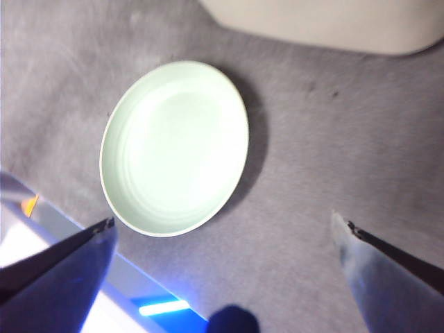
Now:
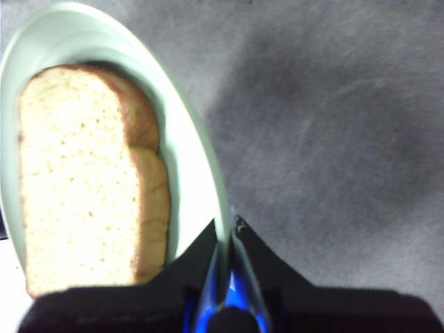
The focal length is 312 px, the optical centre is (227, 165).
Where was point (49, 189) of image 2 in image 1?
out of view
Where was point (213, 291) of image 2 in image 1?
on the gripper
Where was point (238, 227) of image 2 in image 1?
on the gripper
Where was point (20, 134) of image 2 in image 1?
out of view
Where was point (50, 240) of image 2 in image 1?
out of view
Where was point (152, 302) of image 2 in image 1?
on the gripper
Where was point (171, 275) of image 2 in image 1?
on the gripper
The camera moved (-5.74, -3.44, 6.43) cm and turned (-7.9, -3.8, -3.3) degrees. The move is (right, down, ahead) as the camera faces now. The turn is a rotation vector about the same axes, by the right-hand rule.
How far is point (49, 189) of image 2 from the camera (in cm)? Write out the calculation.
Match in image 1: out of view, so can't triangulate
Depth by eye ≈ 18.3 cm
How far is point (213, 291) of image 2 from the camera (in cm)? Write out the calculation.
Match in image 1: it moves with the camera, so can't triangulate
Depth by eye ≈ 9.8 cm
